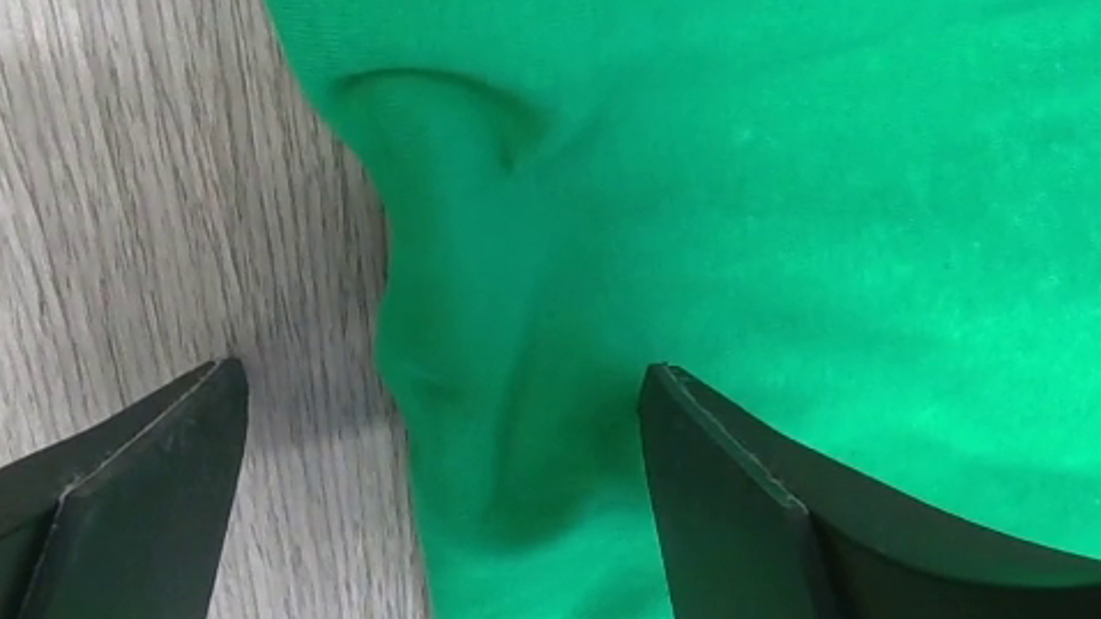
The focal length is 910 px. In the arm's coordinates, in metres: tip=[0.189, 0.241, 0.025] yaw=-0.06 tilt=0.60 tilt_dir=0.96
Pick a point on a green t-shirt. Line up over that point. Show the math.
Green t-shirt: pixel (742, 54)
Where the gripper would land: (434, 380)
Offset right in the picture ≈ 0.054 m
Offset up in the picture ≈ 0.051 m
Picture right, in the arm's axes = (cos(yaw), sin(yaw)) = (cos(-0.06), sin(-0.06)) = (0.998, -0.060)
Picture up, in the arm's axes = (-sin(yaw), cos(yaw)) = (0.060, 0.998)
Move = offset right × picture right + offset up × picture up = 0.054 × (0.998, -0.060) + 0.051 × (0.060, 0.998) = (0.057, 0.048) m
Goal = tip + move = (0.189, 0.241) + (0.057, 0.048) = (0.246, 0.289) m
Length of the move = √(0.057² + 0.048²) = 0.075 m
Lined up before moving (within 0.02 m)? 0.075 ≥ 0.02, so no
